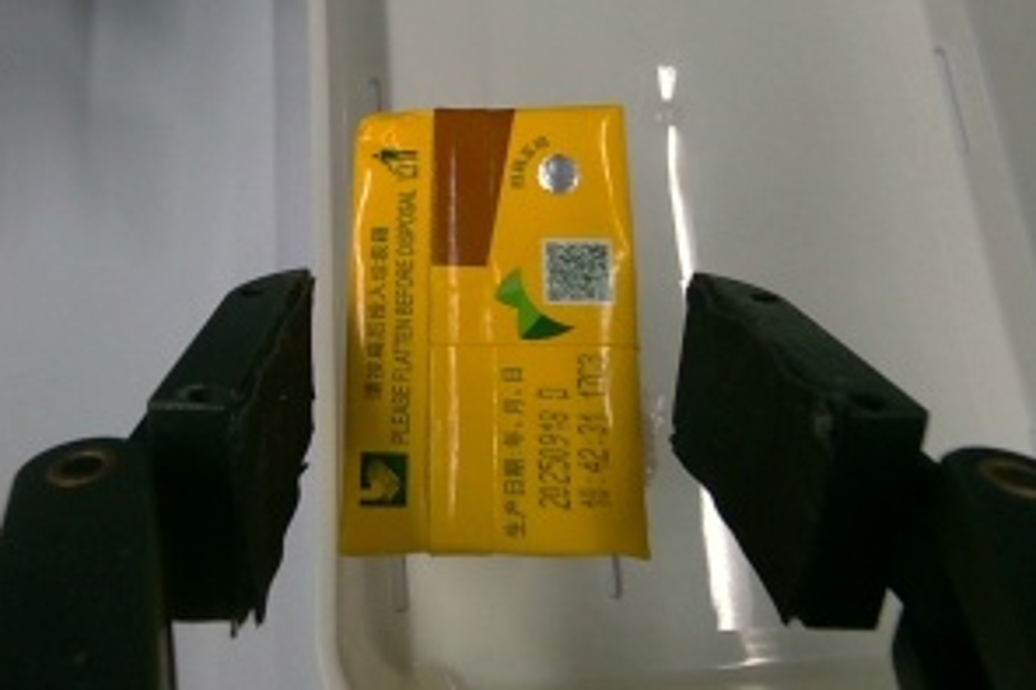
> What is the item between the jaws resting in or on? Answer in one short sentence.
It is resting in a shiny white plastic tray.
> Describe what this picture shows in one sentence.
Two black gripper jaws are positioned on either side of a yellow drink carton with printed text, lying in a white tray.
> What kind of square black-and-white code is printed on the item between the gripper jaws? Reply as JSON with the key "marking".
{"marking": "QR code"}
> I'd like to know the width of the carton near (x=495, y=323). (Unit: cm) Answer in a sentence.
The width of the carton near (x=495, y=323) is 3.7 centimeters.
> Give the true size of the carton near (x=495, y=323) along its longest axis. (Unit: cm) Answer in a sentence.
The overall length of the carton near (x=495, y=323) works out to 6.3 centimeters.
